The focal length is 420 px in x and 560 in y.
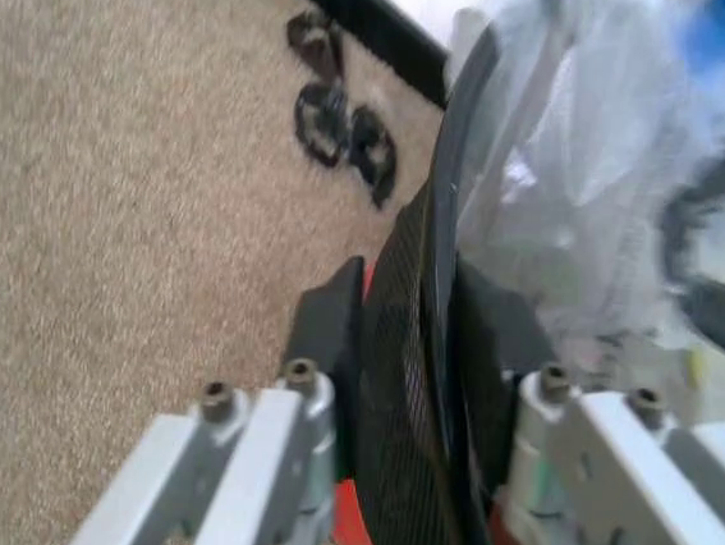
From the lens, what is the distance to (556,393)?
83 millimetres

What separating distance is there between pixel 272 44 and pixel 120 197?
0.181 m

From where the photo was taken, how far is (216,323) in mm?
325

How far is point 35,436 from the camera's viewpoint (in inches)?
10.23

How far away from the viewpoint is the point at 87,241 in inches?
11.85

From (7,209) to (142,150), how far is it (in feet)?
0.299

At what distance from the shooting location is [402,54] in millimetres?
442

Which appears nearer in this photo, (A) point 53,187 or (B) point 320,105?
(A) point 53,187

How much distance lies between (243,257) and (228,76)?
0.131 metres

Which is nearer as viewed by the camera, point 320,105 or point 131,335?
point 131,335

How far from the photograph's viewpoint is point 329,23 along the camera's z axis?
437 mm

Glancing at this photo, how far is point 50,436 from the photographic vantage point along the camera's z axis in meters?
0.263

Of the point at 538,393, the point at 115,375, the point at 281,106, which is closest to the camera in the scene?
the point at 538,393

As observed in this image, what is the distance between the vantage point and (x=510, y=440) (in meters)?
0.090

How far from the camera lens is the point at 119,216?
1.032 ft

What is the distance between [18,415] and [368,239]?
0.276m

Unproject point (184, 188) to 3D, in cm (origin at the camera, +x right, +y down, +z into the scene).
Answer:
(-14.4, -5.1, 34.1)

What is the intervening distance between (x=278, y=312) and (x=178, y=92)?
0.539 ft

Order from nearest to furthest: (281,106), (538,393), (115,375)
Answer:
(538,393)
(115,375)
(281,106)

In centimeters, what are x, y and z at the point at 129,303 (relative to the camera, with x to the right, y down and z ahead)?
(-16.8, 1.7, 30.2)

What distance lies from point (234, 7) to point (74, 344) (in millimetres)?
265

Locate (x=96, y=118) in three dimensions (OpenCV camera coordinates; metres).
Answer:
(-0.204, -0.089, 0.325)

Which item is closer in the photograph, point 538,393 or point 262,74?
point 538,393
